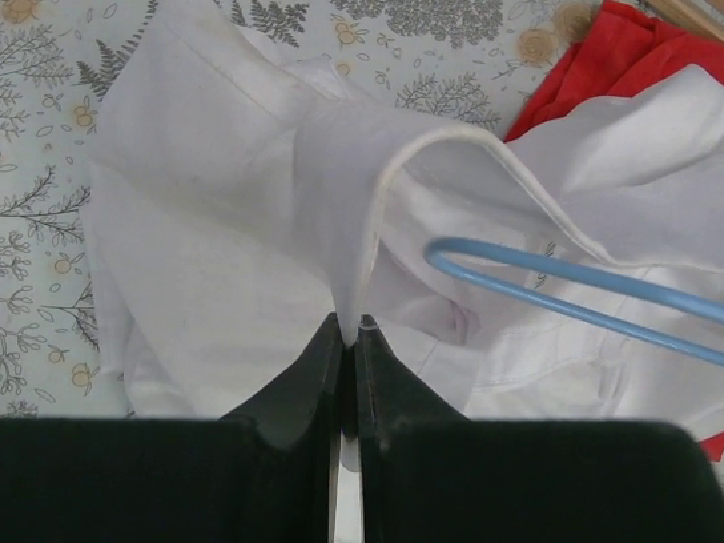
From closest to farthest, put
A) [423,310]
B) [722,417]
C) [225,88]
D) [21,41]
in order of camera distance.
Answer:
[225,88]
[423,310]
[722,417]
[21,41]

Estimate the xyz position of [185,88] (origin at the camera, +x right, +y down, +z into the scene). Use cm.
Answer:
(-7.1, -7.3, 20.4)

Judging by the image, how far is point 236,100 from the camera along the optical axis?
195 mm

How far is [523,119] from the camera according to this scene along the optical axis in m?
0.367

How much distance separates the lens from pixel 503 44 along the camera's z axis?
1.236ft

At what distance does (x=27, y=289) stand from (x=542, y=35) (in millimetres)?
394

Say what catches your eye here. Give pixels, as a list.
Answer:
- blue wire hanger [437,254]
- white collared shirt [226,188]

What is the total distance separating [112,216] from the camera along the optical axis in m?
0.263

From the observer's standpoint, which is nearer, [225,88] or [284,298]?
[225,88]

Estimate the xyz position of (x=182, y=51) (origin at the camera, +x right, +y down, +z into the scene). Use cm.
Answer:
(-7.0, -8.6, 20.0)

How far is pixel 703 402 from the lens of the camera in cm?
29.4

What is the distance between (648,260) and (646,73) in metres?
0.267

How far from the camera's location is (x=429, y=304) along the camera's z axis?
0.235 metres

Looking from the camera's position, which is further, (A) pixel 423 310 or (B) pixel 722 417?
(B) pixel 722 417

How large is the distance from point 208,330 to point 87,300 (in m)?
0.108

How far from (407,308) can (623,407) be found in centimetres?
16.1

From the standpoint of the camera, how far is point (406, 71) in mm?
363

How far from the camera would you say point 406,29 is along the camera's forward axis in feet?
1.199
